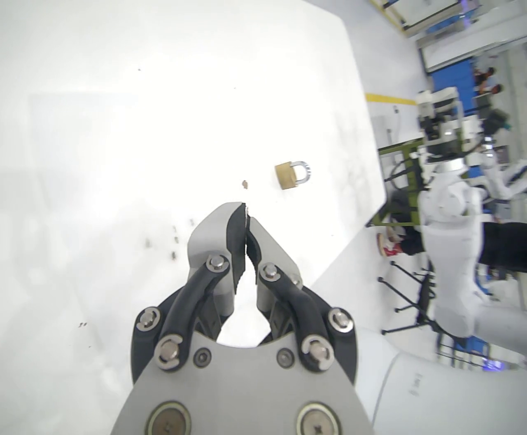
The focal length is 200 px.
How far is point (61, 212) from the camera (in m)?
0.173
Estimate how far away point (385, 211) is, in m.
1.849
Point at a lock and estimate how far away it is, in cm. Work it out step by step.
Pixel: (286, 174)
Endpoints: (290, 162), (297, 185)
Size in the image = √((297 - 290)² + (185 - 162)²) = 24 px
Real size ≈ 4.2 cm
Depth = focal length · real size / size in the image = 200 · 4.2 / 24 = 35.0 cm
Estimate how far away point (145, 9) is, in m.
0.220
